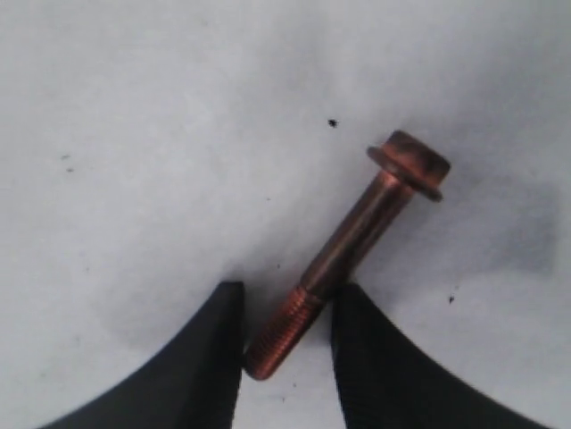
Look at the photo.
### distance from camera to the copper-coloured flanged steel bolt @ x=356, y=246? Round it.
10 centimetres

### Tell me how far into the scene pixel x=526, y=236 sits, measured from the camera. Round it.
11 centimetres

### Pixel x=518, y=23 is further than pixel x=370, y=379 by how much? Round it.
2 centimetres

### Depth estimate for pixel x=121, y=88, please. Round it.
10 centimetres

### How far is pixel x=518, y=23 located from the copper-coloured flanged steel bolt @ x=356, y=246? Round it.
6 centimetres

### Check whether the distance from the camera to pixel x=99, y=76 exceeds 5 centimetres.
yes

